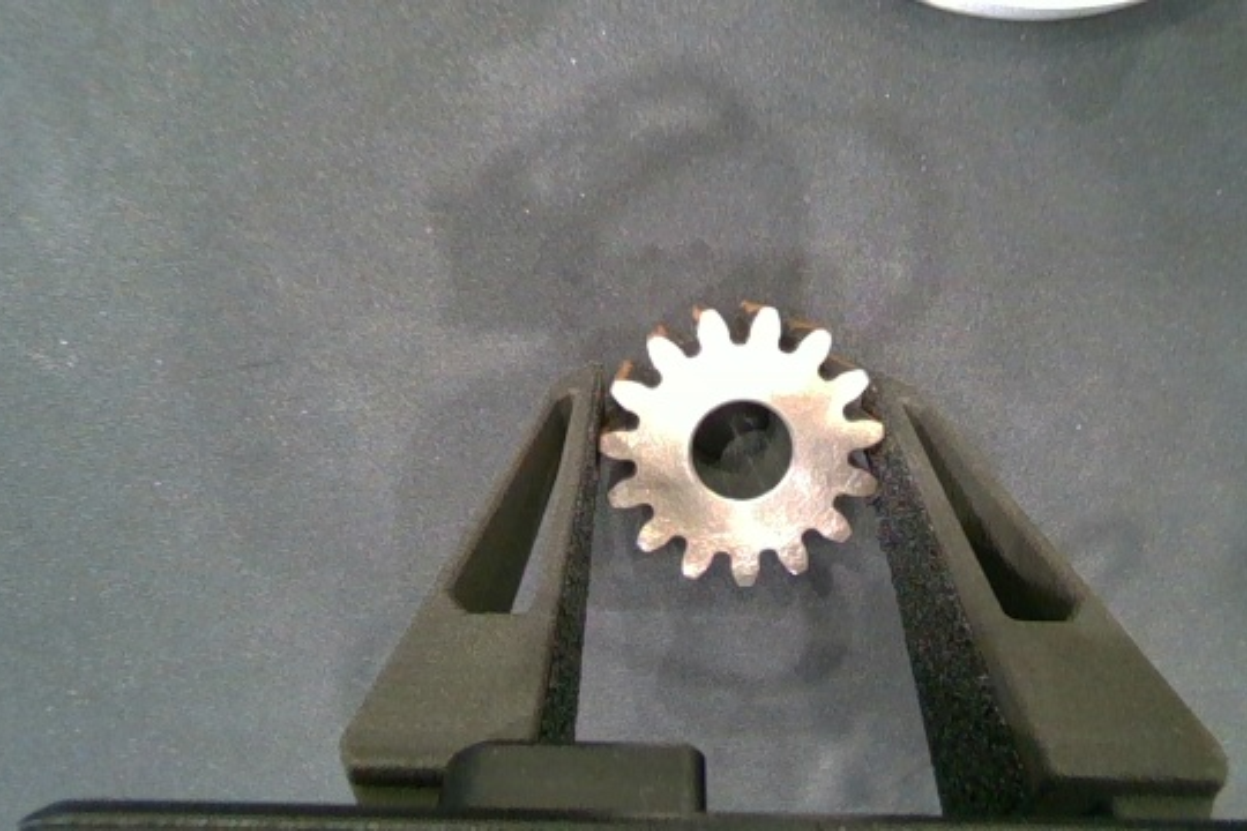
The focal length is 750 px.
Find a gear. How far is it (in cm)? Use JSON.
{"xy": [733, 372], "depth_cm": 11.1}
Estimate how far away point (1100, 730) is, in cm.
6.6
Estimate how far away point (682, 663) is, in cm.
14.9
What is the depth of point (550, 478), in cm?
10.4
